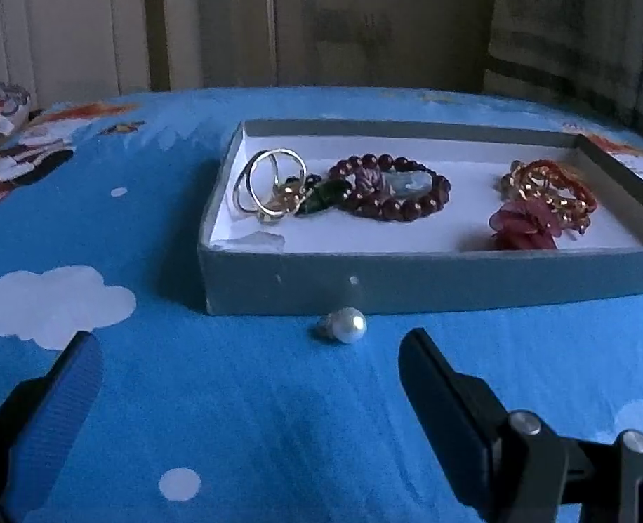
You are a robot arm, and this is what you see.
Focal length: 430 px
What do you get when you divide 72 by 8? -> Dividing 72 by 8 gives 9.
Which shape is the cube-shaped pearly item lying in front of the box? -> The pearly item isn't cube-shaped; it is round.
Compare point (354,146) with the shallow grey box at (450,278): which one is closer to the camera? Answer in a sentence. -> Of point (354,146) and the shallow grey box at (450,278), nearest the camera position is the shallow grey box at (450,278).
Judging by depth only, is point (301,438) nearer to the viewer than the pearl earring at (345,325)? -> Yes
What distance is there between the shallow grey box at (450,278) and point (354,146)? Use centimeters. Answer in a sentence. -> The distance from the shallow grey box at (450,278) to point (354,146) is 16.9 cm.
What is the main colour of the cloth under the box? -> The cloth is mainly blue.
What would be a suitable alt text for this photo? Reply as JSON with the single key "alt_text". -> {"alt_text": "A robot gripper near a shallow box of jewellery on a patterned cloth, with a pearl-like bead lying in front of the box."}
